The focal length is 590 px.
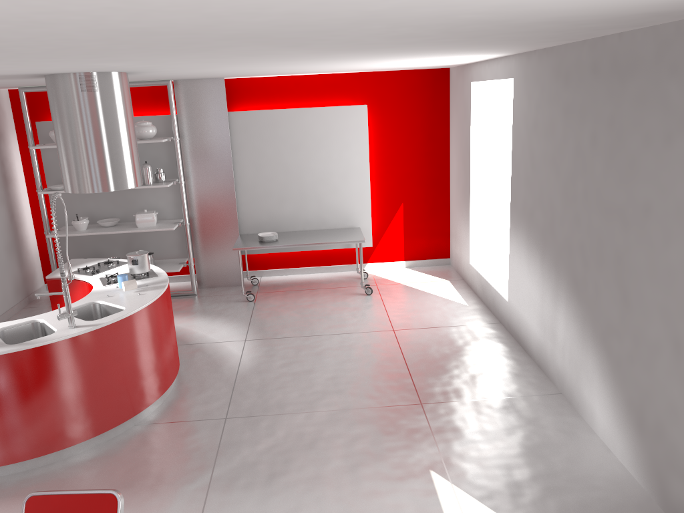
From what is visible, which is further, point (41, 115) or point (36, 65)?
point (41, 115)

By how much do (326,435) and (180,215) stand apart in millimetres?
4212

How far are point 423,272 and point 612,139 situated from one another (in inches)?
175

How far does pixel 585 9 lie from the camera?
228cm

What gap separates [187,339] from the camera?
605 cm

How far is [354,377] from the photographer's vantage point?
5067 millimetres

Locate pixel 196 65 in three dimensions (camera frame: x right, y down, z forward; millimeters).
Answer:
(-1114, -1462, 4540)

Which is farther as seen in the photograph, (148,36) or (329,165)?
(329,165)

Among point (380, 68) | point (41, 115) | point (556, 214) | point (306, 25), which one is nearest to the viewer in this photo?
point (306, 25)

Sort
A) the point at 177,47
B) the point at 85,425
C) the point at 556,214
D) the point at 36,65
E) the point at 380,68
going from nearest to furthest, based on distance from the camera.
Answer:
the point at 177,47 → the point at 36,65 → the point at 85,425 → the point at 556,214 → the point at 380,68

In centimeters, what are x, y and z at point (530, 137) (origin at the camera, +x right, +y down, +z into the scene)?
(157, -100, 495)

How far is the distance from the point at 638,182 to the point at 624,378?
1207 millimetres

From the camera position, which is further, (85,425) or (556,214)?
(556,214)

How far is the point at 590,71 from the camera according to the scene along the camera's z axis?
383cm

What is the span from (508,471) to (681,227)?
1.79m

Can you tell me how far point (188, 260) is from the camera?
7962 mm

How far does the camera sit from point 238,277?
25.2 feet

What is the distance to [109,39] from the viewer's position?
248 cm

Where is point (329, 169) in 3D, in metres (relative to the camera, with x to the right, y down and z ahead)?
(-0.16, -1.09, 7.46)

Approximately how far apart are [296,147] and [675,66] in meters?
4.96

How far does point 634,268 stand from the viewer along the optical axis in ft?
11.3

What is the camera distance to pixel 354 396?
15.5 ft

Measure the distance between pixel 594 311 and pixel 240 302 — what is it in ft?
13.9
